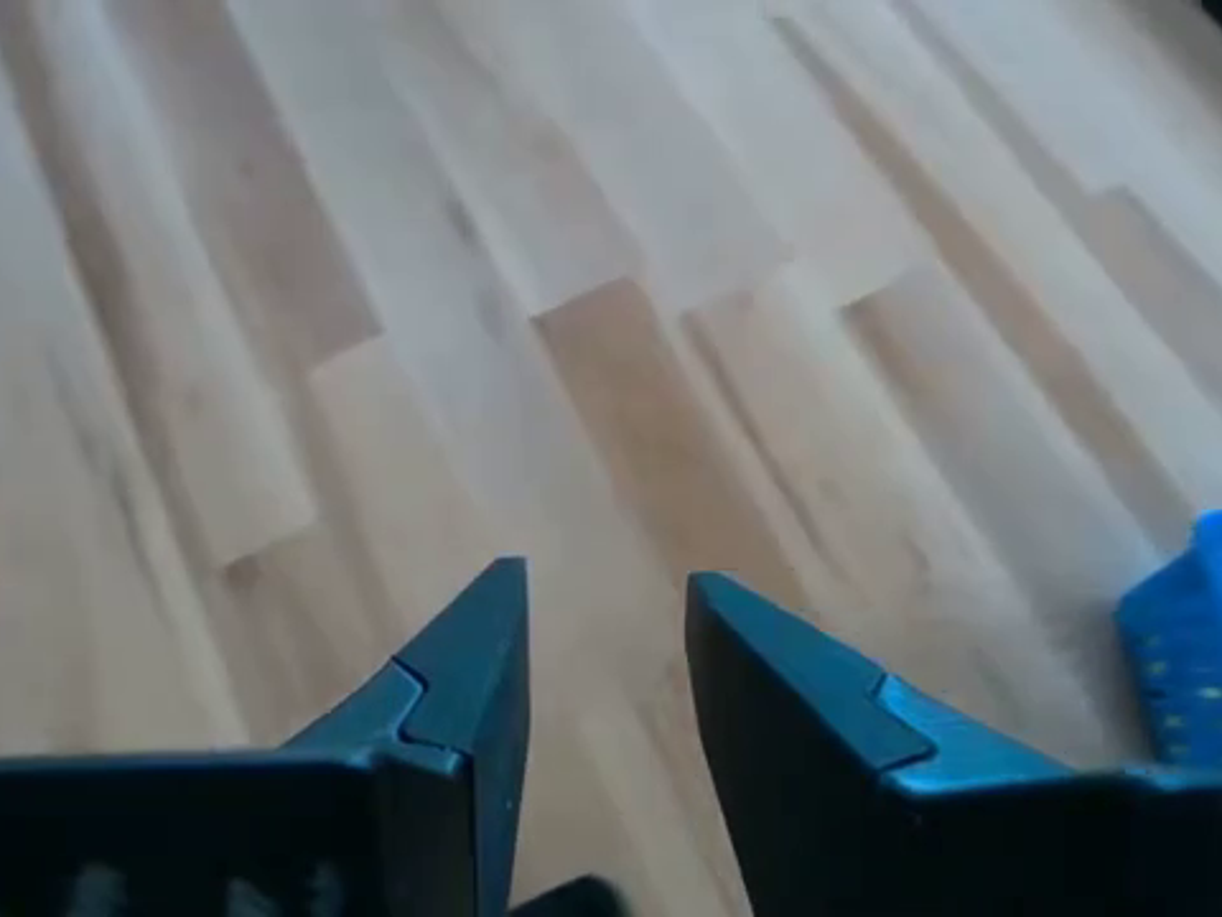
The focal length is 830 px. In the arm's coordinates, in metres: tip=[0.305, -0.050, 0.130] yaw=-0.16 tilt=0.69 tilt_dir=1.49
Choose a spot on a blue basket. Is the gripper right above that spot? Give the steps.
Blue basket: pixel (1182, 612)
Going straight down, the gripper lands at: (620, 674)
Gap right in the image ≈ 0.142 m
Gap up in the image ≈ 0.012 m
Image right, in the arm's axes = (cos(yaw), sin(yaw)) = (cos(-0.16), sin(-0.16)) = (0.987, -0.159)
Image up, in the arm's axes = (-sin(yaw), cos(yaw)) = (0.159, 0.987)
Move = gap right × image right + gap up × image up = 0.142 × (0.987, -0.159) + 0.012 × (0.159, 0.987) = (0.142, -0.011) m
Target = tip + move = (0.305, -0.050) + (0.142, -0.011) = (0.447, -0.061) m
Length of the move = √(0.142² + (-0.011)²) = 0.142 m
Lined up (within 0.02 m)? 0.142 ≥ 0.02, so no
